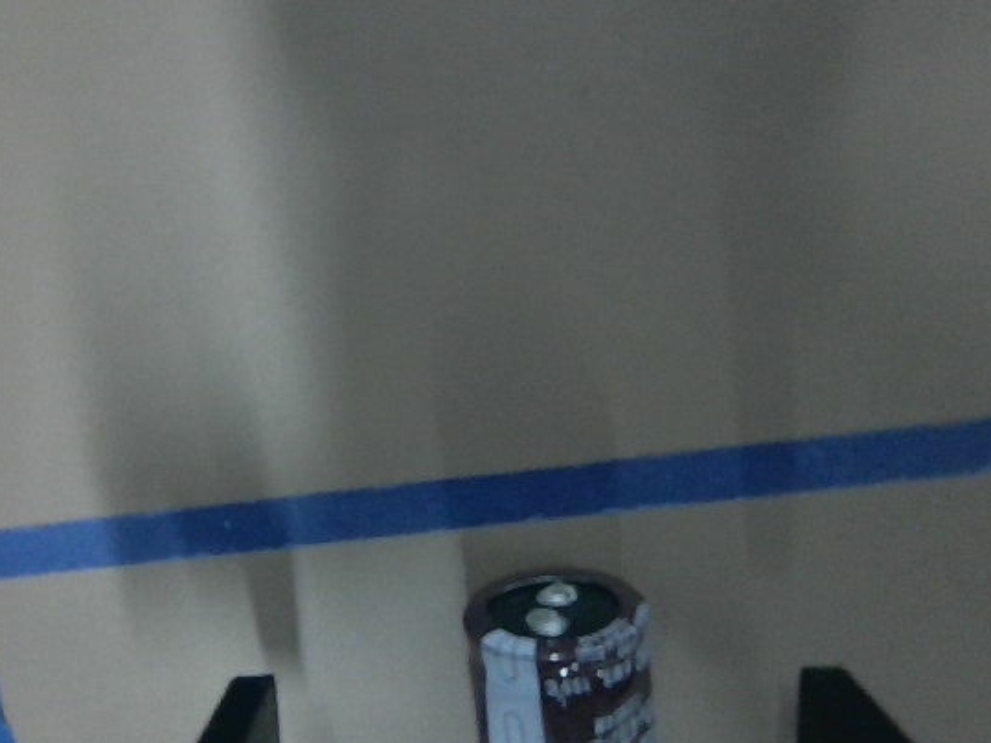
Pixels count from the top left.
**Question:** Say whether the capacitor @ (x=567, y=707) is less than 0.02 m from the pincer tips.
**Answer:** yes

